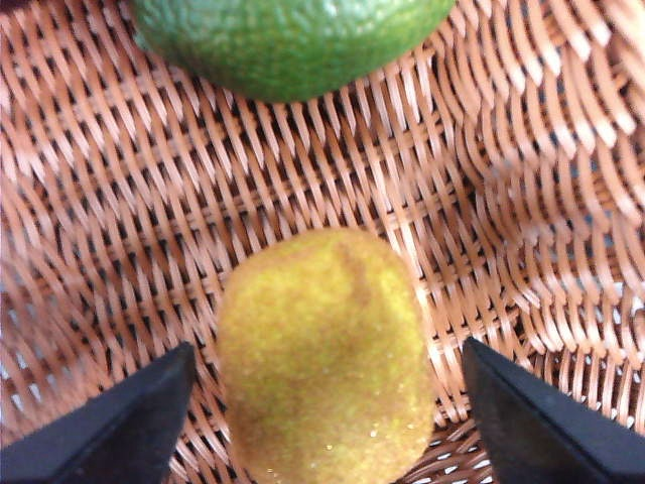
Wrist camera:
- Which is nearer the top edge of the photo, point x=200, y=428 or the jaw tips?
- The jaw tips.
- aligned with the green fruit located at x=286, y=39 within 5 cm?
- No.
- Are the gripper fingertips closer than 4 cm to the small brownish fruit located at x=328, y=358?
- Yes.
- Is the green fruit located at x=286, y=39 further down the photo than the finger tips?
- No.
